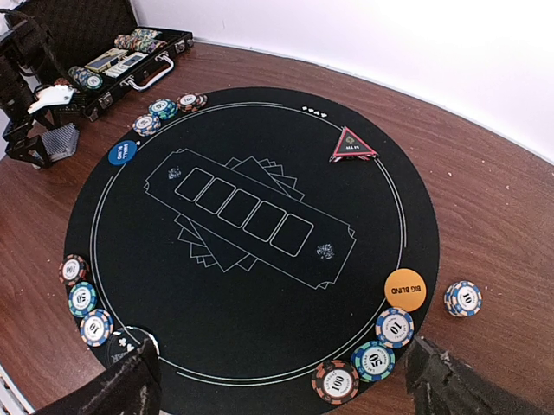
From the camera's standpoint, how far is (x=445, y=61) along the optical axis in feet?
1.34

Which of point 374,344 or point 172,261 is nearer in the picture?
point 374,344

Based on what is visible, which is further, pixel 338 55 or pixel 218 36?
pixel 218 36

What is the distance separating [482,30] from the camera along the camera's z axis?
1.083ft

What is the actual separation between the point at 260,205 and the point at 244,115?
167 mm

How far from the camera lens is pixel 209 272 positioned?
0.30 metres

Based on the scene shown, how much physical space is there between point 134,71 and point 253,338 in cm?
50.9

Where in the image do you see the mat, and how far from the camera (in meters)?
(260, 303), 0.285 meters

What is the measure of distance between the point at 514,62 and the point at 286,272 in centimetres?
48.5

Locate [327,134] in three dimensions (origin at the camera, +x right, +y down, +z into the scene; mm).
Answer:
(67, -102, 413)

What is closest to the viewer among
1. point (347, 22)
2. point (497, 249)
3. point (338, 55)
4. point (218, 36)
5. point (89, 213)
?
point (497, 249)

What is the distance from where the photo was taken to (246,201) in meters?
0.35

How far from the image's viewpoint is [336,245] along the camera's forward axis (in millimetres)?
320

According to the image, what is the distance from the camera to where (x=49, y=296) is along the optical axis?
278 mm

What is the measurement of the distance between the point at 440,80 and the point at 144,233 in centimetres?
53.0

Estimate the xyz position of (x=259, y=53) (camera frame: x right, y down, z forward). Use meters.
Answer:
(-0.046, -0.314, 0.550)

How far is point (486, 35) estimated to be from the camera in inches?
13.03

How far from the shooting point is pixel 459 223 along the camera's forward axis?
1.099ft
